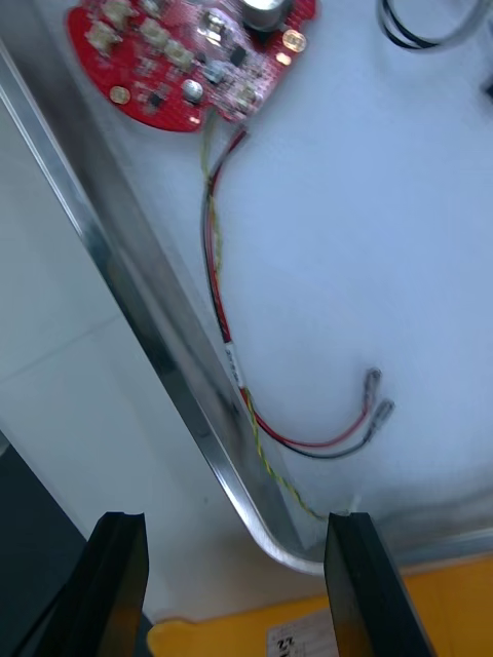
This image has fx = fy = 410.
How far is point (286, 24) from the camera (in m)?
0.14
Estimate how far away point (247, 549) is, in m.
0.26
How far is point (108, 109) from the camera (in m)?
0.17
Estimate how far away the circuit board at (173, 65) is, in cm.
15.6
